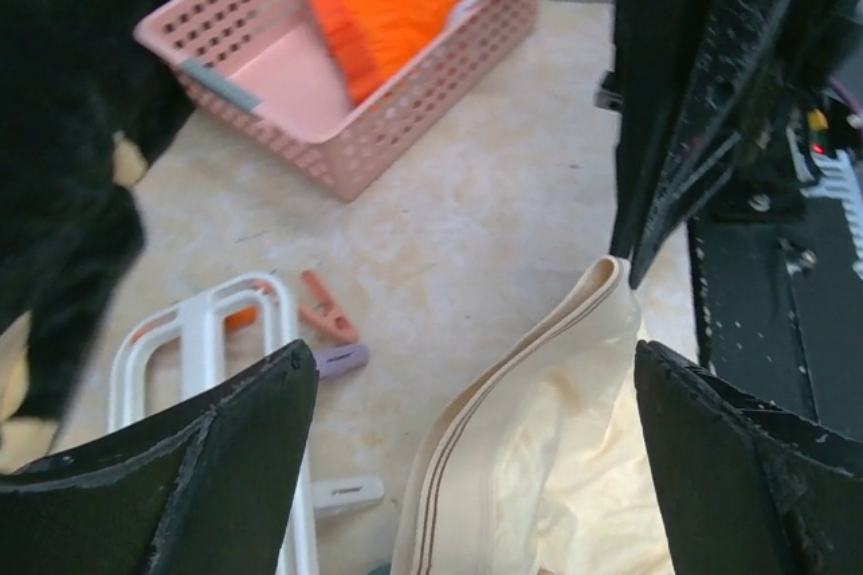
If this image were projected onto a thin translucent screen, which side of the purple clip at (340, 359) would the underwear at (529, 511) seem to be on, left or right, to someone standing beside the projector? right
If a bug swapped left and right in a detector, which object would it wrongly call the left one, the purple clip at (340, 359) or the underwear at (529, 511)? the underwear
